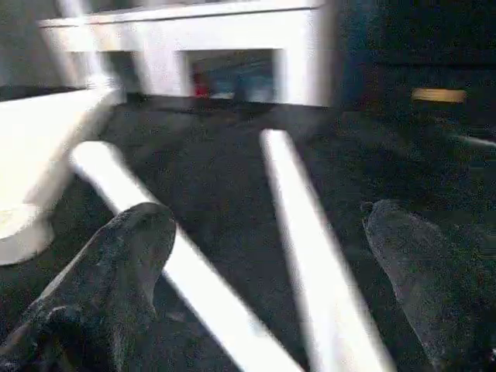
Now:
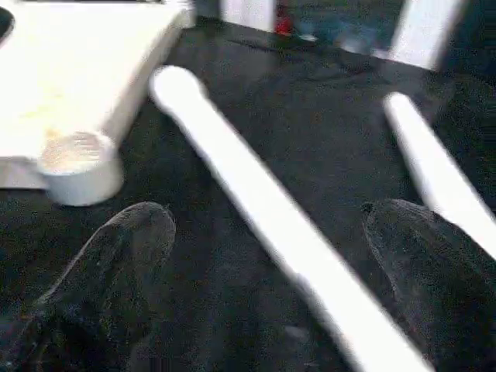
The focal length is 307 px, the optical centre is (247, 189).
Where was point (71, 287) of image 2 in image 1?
on the gripper
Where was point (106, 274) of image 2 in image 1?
on the gripper
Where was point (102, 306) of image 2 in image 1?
on the gripper
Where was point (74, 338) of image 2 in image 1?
on the gripper
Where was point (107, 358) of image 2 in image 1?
on the gripper
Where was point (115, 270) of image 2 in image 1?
on the gripper
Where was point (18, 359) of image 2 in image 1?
on the gripper
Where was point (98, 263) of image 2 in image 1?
on the gripper
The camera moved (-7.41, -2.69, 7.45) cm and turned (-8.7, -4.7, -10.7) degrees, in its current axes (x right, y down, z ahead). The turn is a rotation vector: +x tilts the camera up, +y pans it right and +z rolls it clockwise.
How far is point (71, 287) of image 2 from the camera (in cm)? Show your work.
In image 1: it moves with the camera, so can't triangulate
Depth ≈ 6.1 cm
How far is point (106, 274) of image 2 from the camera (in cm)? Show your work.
In image 1: it moves with the camera, so can't triangulate
Depth ≈ 6.5 cm
